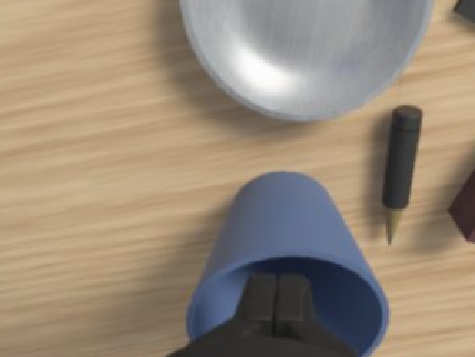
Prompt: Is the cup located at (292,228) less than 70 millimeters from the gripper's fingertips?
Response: Yes.

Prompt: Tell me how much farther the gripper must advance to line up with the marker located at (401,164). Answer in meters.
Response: 0.088 meters.

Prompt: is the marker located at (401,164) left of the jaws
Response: No.

